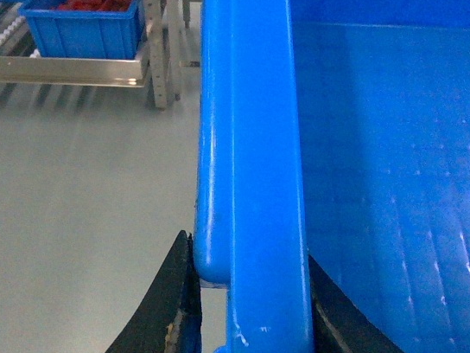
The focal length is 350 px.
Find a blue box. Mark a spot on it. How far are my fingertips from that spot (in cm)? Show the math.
Where the fingertips would meet: at (237, 243), depth ≈ 10.0 cm
Blue box: at (77, 35), depth ≈ 109.9 cm
Ahead = object depth − fingertip depth = 109.9 − 10.0 = 99.9 cm
Right of the fingertips ≈ -42.0 cm
Down from the fingertips ≈ -43.3 cm
Distance = √(ahead² + right² + down²) = √(99.9² + (-42.0)² + (-43.3)²) = 116.7 cm
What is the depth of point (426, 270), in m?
0.224
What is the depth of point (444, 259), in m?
0.228
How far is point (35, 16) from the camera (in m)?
1.059
